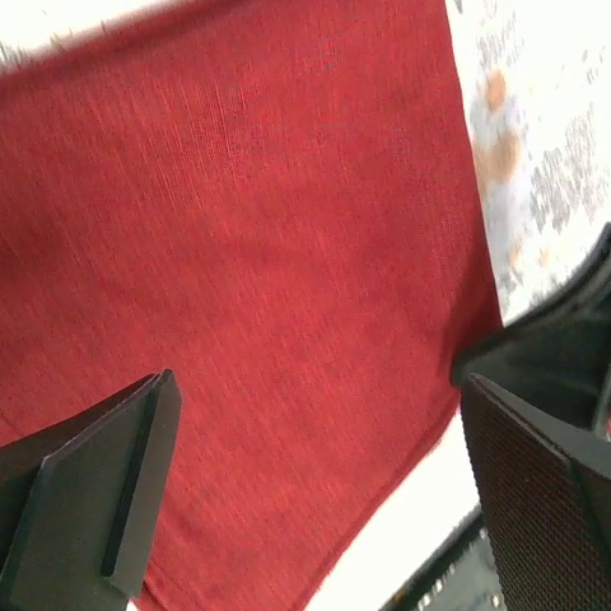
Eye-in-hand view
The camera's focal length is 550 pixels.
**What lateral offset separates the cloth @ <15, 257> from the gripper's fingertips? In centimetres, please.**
8.5 left

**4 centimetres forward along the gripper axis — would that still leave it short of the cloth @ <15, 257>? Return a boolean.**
false

